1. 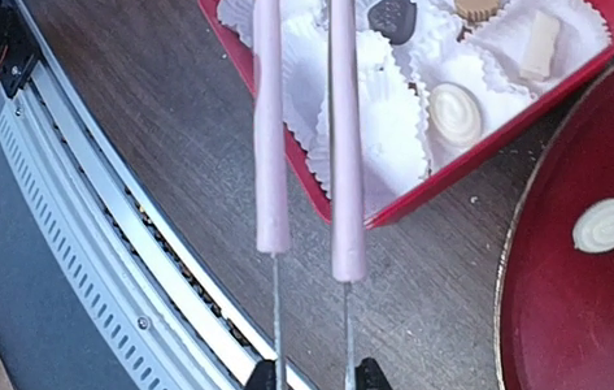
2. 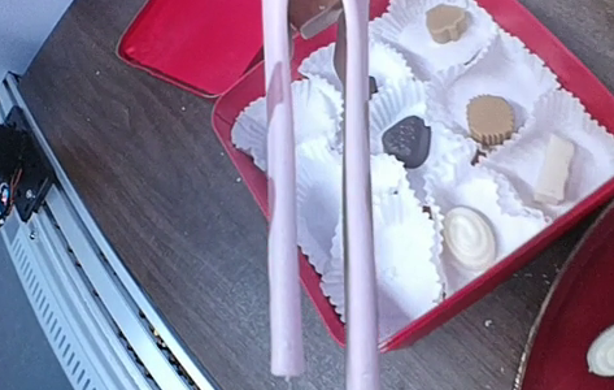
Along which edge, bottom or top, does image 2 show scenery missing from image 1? Top
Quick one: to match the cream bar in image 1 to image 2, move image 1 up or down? Down
